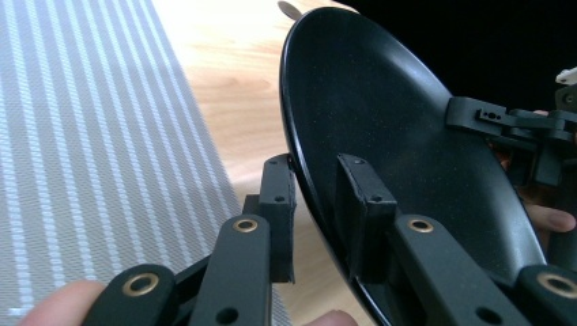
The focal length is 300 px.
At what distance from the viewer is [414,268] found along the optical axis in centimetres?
6.0

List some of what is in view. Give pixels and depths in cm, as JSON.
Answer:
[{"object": "plate", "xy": [380, 136], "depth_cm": 19.3}]

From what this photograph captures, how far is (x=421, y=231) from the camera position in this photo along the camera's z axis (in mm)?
68

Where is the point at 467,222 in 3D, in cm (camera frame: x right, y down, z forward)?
(11.6, 3.8, 19.1)

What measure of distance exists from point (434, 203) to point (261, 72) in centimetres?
23.4

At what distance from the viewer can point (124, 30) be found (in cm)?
26.1

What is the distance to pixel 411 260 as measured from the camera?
0.06 meters

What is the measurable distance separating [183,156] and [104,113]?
2.42 inches

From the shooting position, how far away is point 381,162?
18.4 centimetres

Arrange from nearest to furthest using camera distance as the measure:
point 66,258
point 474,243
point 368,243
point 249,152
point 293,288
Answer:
point 368,243, point 66,258, point 474,243, point 293,288, point 249,152

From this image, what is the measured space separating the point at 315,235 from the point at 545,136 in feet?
0.60

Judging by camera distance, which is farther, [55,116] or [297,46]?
[55,116]

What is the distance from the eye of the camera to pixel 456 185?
0.669ft

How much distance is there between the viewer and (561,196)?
0.22 meters

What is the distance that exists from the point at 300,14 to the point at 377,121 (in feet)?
1.16

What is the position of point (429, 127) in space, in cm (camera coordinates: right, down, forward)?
(10.5, -2.7, 21.9)

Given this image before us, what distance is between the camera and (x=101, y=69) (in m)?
0.23

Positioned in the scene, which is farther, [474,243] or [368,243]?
[474,243]
